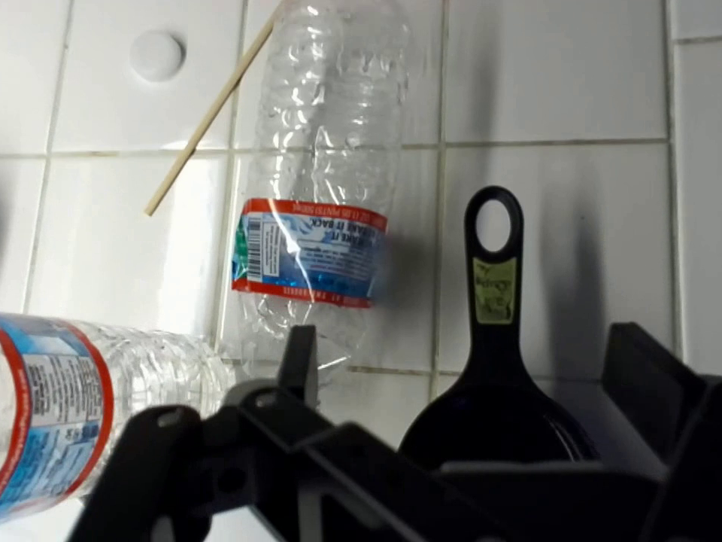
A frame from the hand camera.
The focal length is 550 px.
Query: What's the range from the camera to the wooden stick at x=206, y=120 (cm)? Just the number.
Result: 30.5
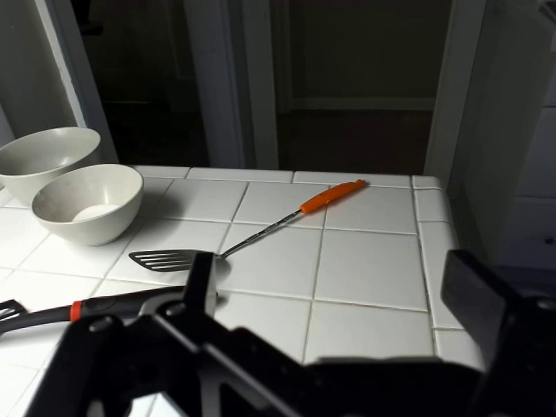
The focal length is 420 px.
Query: What's the range from the camera to the white tiled counter at x=370, y=267 (cm)? Just the number.
Result: 43.1
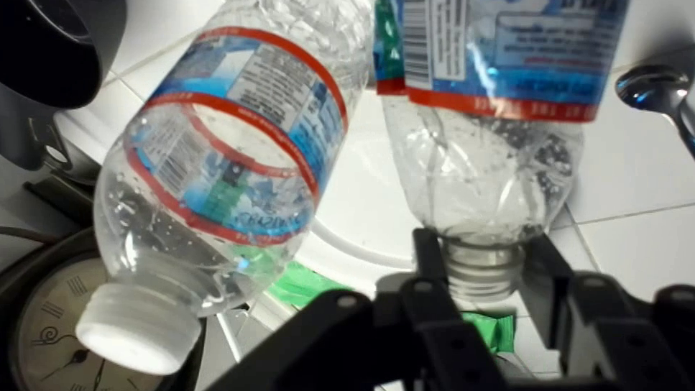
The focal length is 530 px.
Query: What's the range from the camera to point x=57, y=156 (cm)? Just the number.
Result: 39.0
